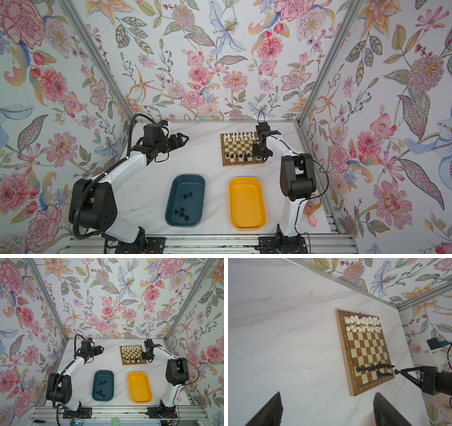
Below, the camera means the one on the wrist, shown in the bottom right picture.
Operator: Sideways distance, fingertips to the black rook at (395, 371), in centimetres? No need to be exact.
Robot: right 25
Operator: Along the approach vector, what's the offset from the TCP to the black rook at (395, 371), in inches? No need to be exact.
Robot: 10
